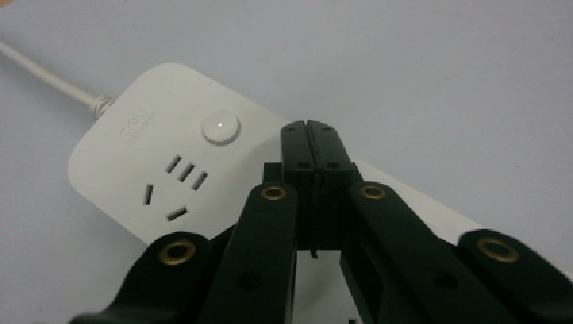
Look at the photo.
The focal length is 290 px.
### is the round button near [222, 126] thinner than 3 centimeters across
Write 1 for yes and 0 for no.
1

